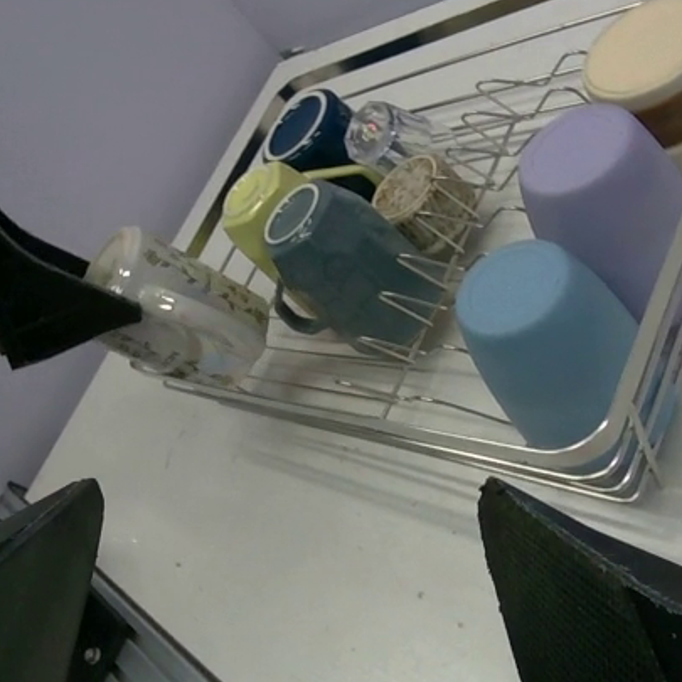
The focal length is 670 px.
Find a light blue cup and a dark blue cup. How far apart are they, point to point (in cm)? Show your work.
Light blue cup: at (548, 332), depth ≈ 25.9 cm
Dark blue cup: at (305, 138), depth ≈ 52.1 cm
Gap in the image plane ≈ 19.2 cm
Depth gap = 52.1 − 25.9 = 26.2 cm
Total distance = √(gap in the image plane² + depth gap²) = √(19.2² + 26.2²) = 32.5 cm
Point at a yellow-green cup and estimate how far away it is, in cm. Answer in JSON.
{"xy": [253, 197], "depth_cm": 47.0}
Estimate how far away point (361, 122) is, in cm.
50.3
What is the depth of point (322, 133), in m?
0.517
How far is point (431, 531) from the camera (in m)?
0.404
